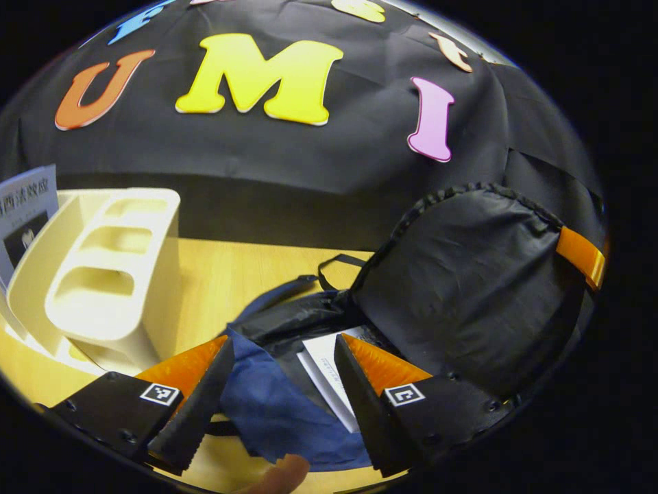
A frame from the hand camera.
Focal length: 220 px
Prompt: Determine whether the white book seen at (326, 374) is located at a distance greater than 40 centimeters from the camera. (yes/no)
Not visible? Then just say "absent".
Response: No

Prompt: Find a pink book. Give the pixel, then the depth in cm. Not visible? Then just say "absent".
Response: absent

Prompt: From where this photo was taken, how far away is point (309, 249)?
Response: Around 62.3 centimeters

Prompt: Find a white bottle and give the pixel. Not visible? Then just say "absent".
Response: absent

